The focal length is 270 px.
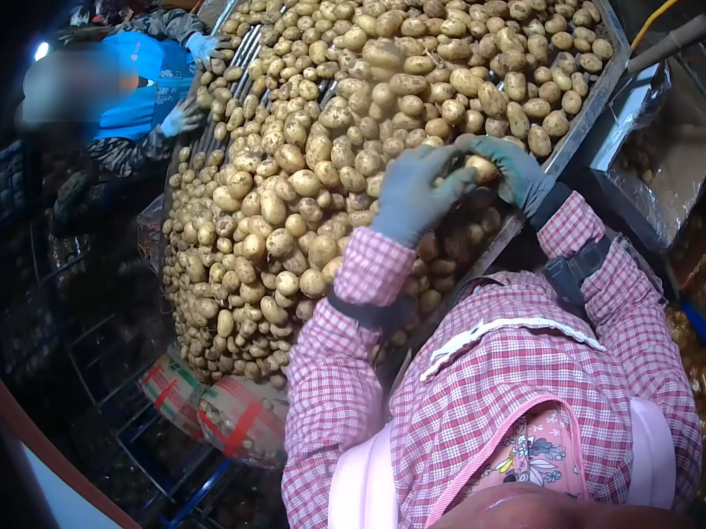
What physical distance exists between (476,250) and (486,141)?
21.1cm

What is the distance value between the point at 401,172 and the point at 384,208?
0.05m

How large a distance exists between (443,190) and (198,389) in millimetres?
1258

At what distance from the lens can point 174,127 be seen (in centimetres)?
64.0

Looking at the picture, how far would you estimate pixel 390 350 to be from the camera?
0.62m

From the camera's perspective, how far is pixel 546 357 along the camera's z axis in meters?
0.15

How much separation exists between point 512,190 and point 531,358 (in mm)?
251

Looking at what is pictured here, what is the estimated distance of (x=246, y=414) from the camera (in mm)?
733

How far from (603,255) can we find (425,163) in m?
0.26

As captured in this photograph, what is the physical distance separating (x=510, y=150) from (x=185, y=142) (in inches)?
38.80

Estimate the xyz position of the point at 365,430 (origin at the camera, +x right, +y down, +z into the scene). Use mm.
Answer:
(9, 167, 236)

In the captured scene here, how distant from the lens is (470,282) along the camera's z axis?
1.456ft

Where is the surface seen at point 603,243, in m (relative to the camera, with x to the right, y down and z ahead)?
(0.318, -0.034, 0.237)

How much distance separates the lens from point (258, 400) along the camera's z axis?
0.79 meters

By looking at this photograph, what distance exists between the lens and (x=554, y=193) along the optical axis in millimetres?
269

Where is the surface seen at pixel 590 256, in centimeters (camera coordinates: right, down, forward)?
(29.8, -1.6, 24.6)

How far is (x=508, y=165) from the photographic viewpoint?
0.972 feet

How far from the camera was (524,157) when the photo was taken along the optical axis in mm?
291
